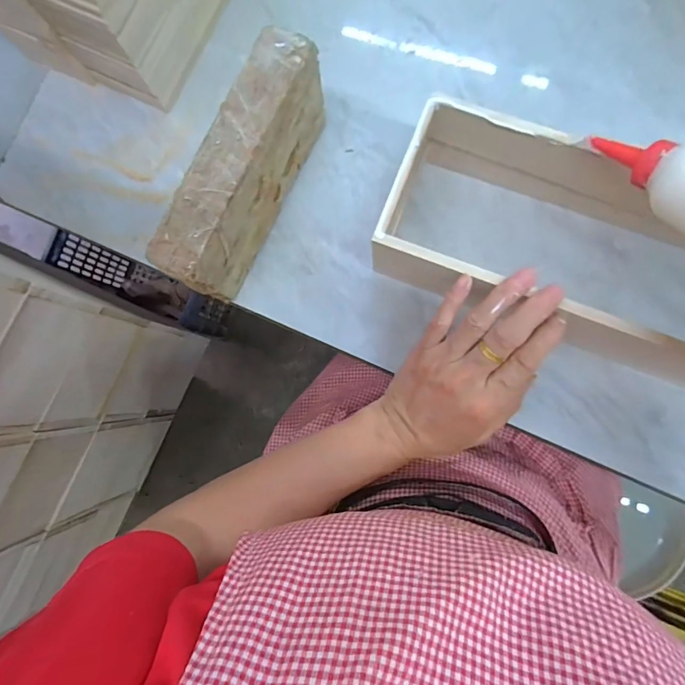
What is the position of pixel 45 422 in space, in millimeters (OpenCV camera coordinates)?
(-272, 73, 388)

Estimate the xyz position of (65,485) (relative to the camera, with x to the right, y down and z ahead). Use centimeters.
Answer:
(-29.6, 15.3, 45.3)

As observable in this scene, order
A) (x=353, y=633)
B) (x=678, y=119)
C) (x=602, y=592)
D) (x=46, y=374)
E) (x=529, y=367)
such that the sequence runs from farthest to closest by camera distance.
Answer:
1. (x=678, y=119)
2. (x=46, y=374)
3. (x=529, y=367)
4. (x=602, y=592)
5. (x=353, y=633)

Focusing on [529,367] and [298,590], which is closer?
[298,590]

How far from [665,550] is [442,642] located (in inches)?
27.80

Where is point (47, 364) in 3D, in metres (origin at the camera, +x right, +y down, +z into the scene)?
(-0.248, 0.018, 0.356)

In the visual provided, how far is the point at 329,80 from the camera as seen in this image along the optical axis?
1.407 ft

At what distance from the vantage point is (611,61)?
401 mm

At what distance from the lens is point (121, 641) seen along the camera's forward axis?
198 millimetres

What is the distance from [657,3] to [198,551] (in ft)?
2.034

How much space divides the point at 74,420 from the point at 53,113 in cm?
32.5

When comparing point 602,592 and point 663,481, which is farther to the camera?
point 663,481

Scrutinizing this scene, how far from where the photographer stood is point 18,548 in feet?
1.395

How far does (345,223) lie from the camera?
408 mm

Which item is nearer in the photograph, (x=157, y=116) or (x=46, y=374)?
(x=46, y=374)

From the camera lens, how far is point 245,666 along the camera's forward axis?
16.0cm

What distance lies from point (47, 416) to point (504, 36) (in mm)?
566

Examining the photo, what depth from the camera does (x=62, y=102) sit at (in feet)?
1.476

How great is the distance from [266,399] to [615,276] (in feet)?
2.721

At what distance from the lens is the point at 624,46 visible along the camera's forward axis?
15.76 inches

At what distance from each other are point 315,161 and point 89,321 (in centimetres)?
26.0

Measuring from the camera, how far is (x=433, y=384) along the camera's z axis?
0.312 meters

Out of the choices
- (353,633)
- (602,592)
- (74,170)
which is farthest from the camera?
(74,170)
